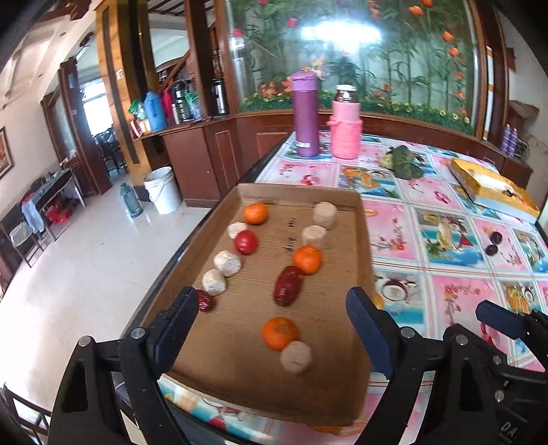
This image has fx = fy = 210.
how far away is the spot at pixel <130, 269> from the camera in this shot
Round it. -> 51 inches.
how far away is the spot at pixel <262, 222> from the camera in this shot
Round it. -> 12 inches.
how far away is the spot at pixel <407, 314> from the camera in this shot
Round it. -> 7 inches.
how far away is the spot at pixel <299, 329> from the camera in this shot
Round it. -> 7 inches.
